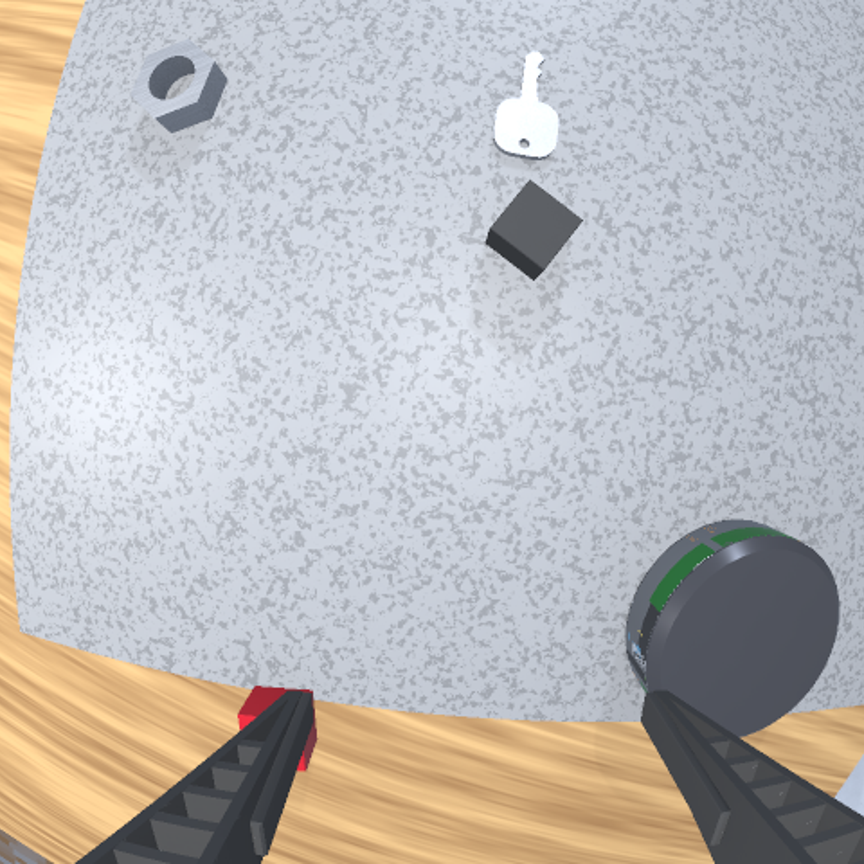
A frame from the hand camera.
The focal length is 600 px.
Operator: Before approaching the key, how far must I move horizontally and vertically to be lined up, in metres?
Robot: right by 0.026 meters, up by 0.158 meters
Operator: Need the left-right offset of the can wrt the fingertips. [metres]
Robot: right by 0.098 meters
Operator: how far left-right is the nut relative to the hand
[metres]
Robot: left by 0.117 meters
